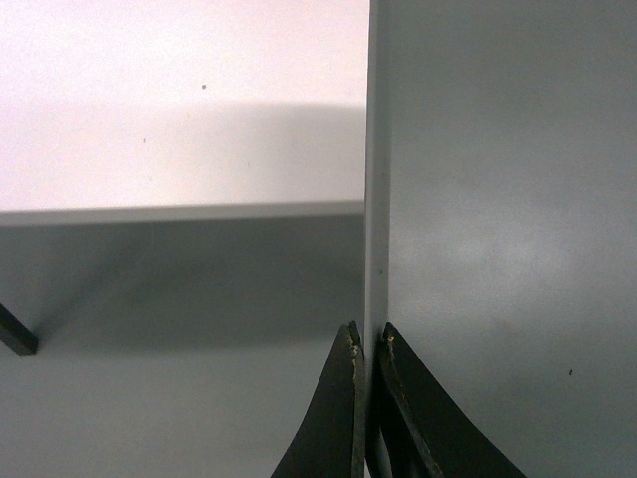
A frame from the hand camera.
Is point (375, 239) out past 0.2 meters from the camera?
No
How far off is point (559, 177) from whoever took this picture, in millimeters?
119 millimeters
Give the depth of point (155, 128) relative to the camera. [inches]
11.6 inches
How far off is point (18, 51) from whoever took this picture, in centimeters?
31.4 centimeters
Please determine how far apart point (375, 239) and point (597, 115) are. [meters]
0.087 meters
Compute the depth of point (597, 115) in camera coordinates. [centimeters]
13.1 centimeters
